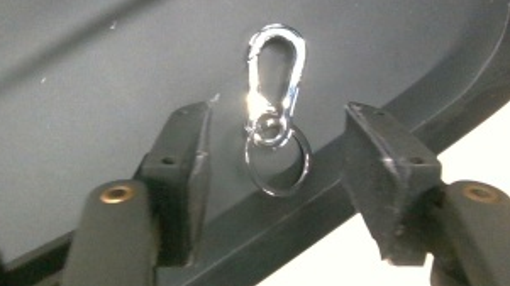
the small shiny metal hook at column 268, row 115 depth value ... 14.7 centimetres.
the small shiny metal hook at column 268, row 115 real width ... 2.0 centimetres.
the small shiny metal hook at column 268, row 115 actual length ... 4.9 centimetres.
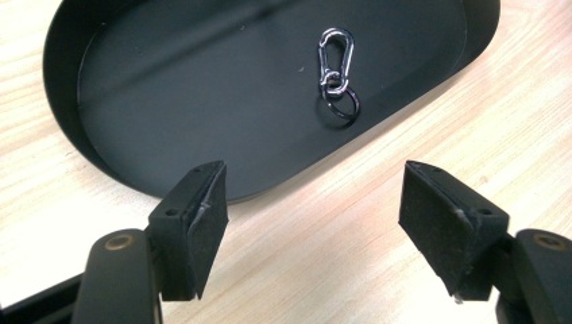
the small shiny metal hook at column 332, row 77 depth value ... 19.6 centimetres.
